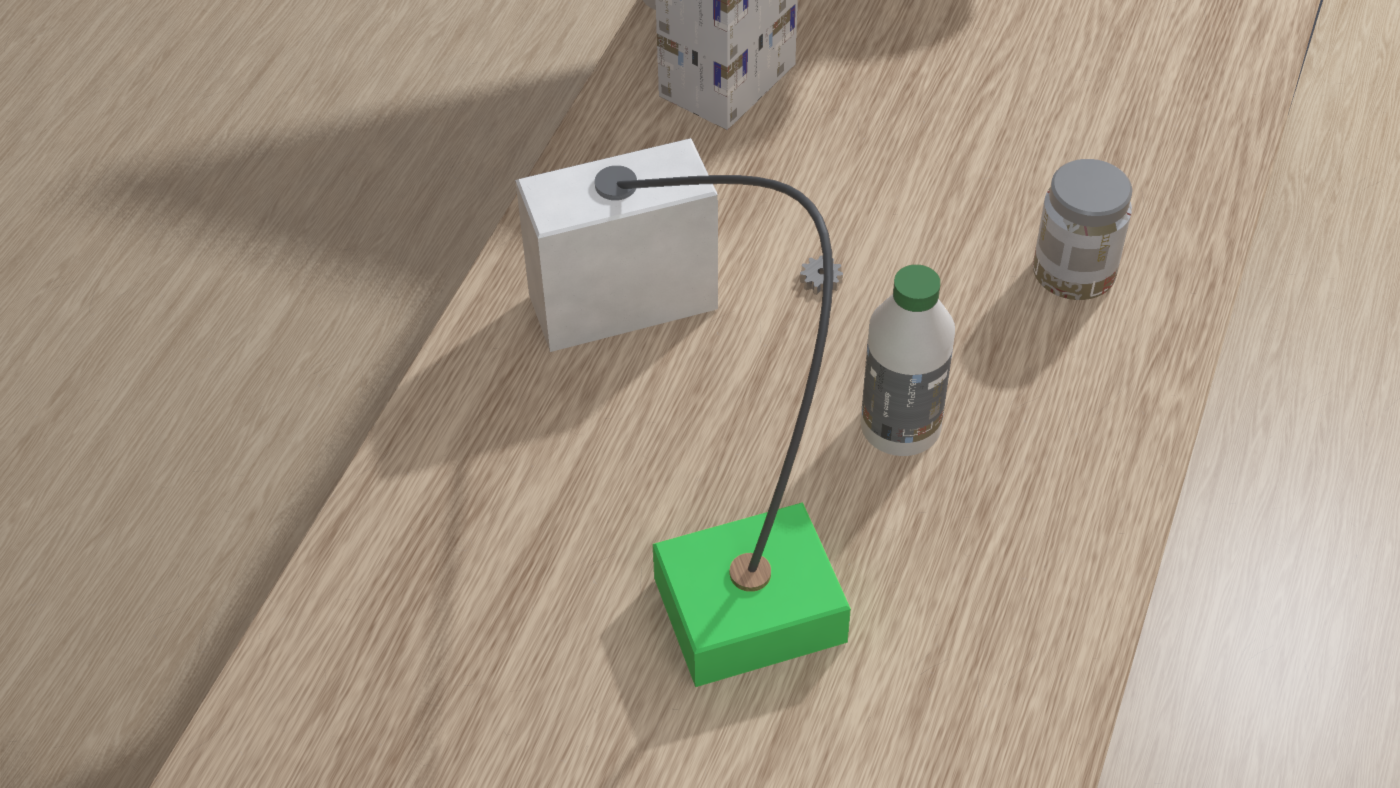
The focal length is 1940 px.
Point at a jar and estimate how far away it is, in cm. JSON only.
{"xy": [1083, 229], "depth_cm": 137.8}
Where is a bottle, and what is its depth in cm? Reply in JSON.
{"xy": [907, 365], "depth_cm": 127.3}
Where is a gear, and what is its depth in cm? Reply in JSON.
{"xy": [815, 275], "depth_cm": 144.4}
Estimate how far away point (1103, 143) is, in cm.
154.3
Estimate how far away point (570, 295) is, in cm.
137.0
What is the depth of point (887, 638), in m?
1.26
